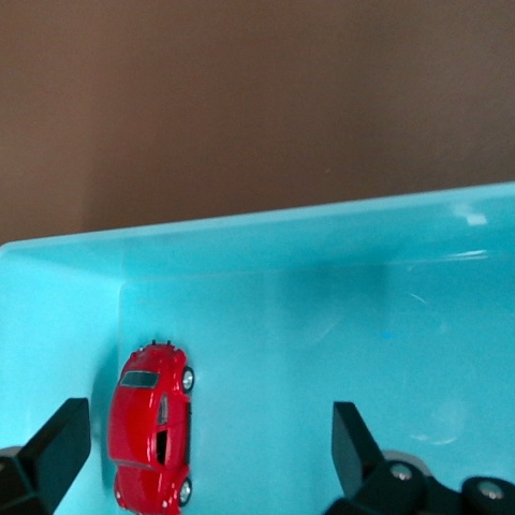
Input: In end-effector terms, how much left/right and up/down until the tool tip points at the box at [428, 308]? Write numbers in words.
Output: One hundred twenty millimetres right, twenty-two millimetres up
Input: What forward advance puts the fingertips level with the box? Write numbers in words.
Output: Seventy-nine millimetres
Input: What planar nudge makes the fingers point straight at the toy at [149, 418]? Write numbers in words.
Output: Forty-six millimetres left, fifty millimetres down
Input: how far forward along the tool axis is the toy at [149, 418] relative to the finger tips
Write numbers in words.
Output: Eighty-eight millimetres
